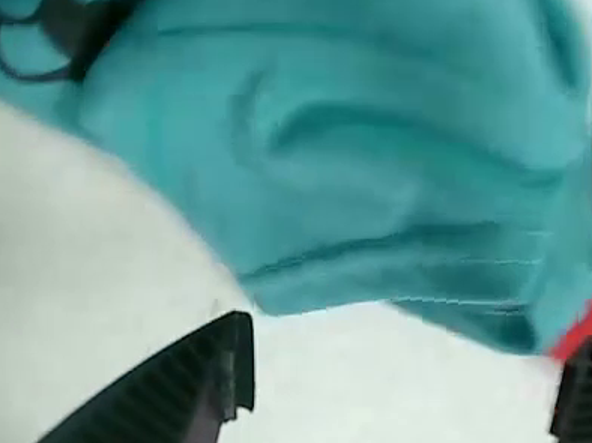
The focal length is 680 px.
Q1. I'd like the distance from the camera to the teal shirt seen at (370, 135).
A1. That's 0.187 m.

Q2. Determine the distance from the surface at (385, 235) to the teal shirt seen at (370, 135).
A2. I get 0.028 m.

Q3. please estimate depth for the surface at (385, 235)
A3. It's 0.193 m away.

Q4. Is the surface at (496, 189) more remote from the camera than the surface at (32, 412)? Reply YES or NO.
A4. NO

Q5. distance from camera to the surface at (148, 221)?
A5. 0.216 m, roughly.

